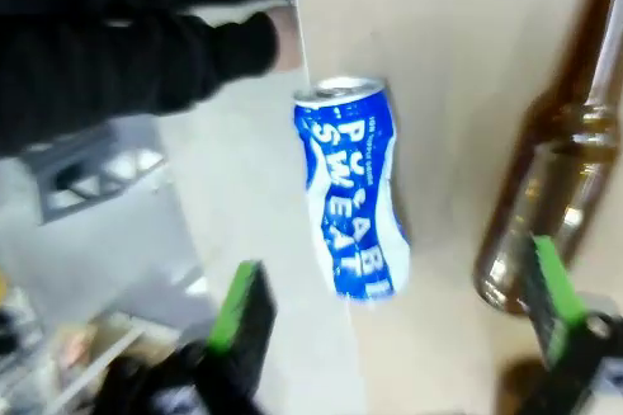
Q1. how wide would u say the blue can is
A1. 48 millimeters

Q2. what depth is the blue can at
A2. 234 millimeters

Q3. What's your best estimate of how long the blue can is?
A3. 134 millimeters

